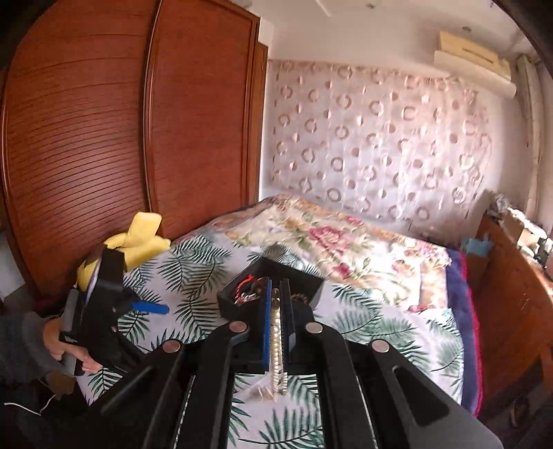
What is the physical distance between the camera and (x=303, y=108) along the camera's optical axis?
76.02 inches

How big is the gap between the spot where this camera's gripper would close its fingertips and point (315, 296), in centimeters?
20.6

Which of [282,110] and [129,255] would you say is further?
[282,110]

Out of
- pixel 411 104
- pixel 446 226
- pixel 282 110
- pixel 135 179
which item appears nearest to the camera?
pixel 135 179

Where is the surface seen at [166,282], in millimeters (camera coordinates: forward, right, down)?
(396, -228, 104)

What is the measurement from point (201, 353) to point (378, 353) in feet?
0.209

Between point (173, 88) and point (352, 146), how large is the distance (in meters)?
1.655

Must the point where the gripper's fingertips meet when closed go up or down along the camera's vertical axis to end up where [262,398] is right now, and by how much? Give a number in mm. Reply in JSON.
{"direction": "down", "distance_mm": 178}

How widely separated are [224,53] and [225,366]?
1392mm

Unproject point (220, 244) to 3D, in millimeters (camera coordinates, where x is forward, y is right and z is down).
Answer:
(543, -143, 29)

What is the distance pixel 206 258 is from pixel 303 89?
82.74 inches

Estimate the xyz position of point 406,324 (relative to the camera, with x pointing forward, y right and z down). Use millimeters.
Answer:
(315, 245, 172)

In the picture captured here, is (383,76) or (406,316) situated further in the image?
(383,76)

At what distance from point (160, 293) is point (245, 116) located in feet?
4.087

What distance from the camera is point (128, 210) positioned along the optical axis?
81.9 cm

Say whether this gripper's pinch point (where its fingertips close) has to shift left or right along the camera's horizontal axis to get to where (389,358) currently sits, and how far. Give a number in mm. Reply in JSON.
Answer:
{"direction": "right", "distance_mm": 39}

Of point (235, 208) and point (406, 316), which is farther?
point (235, 208)

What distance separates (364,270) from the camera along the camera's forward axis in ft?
3.069

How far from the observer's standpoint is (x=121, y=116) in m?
0.626

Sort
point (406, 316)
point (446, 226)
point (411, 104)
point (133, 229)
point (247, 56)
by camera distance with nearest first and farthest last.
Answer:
point (406, 316)
point (133, 229)
point (247, 56)
point (411, 104)
point (446, 226)

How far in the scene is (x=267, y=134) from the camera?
2254 mm

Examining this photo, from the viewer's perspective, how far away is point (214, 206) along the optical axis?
1.302 meters

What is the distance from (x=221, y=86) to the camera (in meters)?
0.984

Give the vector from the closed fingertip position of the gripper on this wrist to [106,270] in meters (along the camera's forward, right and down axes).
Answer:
(0.033, -0.172, 0.001)

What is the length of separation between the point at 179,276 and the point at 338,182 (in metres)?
1.957

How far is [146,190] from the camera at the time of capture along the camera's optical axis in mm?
878

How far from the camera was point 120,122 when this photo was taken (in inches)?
25.05
